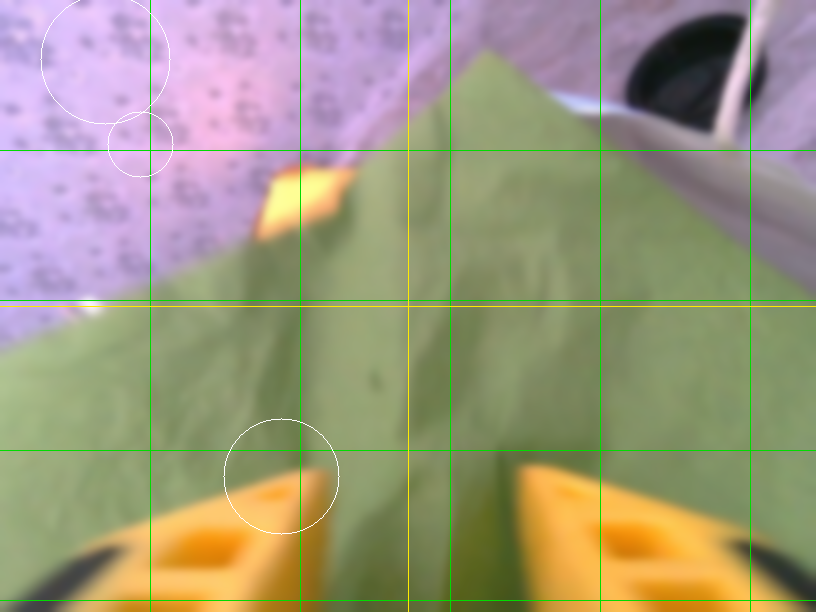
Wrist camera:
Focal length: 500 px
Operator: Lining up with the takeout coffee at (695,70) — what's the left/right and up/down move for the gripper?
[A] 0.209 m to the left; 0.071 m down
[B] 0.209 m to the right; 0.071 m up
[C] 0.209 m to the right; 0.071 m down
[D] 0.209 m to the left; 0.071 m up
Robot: B
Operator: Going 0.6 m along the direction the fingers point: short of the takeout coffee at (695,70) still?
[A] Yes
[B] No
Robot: B
